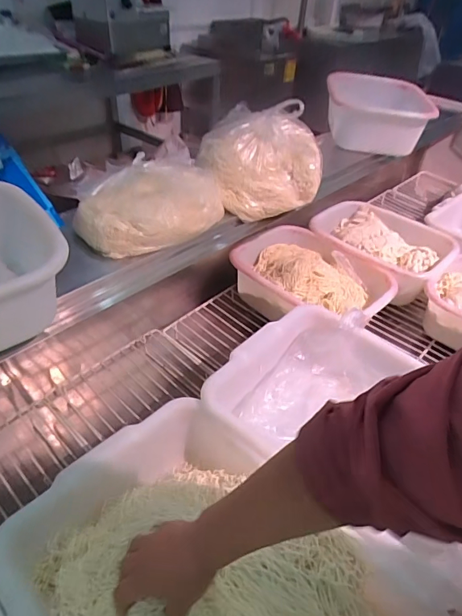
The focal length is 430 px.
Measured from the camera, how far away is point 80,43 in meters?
2.302

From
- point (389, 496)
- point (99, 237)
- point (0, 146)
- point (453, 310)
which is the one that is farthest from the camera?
point (0, 146)

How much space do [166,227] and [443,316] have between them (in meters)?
0.693

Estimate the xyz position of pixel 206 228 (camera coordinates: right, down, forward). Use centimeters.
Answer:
(-4.8, -15.8, 84.5)

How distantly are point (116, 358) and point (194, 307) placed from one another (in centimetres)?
26.8

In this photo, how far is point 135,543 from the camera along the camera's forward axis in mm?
507

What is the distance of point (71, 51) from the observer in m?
2.125

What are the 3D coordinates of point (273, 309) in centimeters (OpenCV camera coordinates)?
(10.5, 0.4, 105.9)

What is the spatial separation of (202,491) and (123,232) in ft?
1.475

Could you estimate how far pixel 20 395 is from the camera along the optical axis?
35.73 inches

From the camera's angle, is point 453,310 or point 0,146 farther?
point 0,146

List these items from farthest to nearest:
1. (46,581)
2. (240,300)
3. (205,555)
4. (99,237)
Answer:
(240,300)
(99,237)
(46,581)
(205,555)

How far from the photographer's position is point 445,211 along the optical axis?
1404 millimetres

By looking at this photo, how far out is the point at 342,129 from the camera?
1.282 meters

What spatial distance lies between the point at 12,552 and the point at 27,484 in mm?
215

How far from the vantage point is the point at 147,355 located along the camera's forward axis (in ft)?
3.426

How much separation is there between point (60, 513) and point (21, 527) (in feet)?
0.190

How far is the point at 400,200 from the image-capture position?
183.3 cm

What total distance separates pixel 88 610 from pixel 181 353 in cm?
59.0

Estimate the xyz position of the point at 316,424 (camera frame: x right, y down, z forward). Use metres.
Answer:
(0.075, 0.102, 0.375)

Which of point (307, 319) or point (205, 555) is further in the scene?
point (307, 319)

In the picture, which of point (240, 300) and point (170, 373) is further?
point (240, 300)

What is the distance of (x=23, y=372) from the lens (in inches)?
36.13
